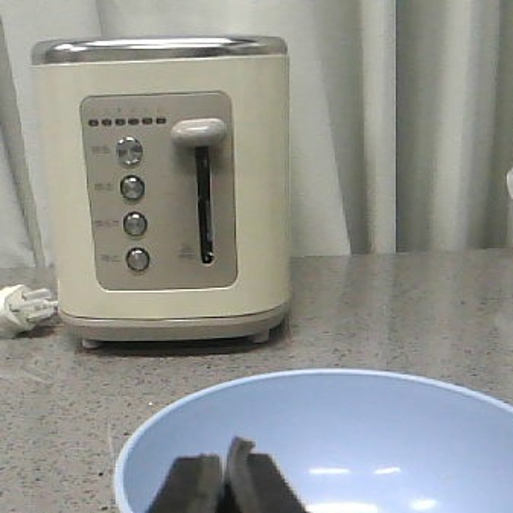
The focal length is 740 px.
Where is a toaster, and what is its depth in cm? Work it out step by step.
Position in the image: (163, 130)
Edge pixels: (159, 38), (167, 338)
Size in pixels = sqrt((167 - 159)^2 + (338 - 38)^2) = 300 px
Physical size: about 16.7 cm
Depth = focal length * physical size / size in pixels = 740 * 16.7 / 300 = 41.2 cm
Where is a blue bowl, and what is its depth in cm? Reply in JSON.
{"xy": [460, 503], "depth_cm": 25.6}
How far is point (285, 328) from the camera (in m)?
0.503
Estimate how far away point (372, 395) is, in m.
0.276
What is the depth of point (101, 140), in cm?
41.3
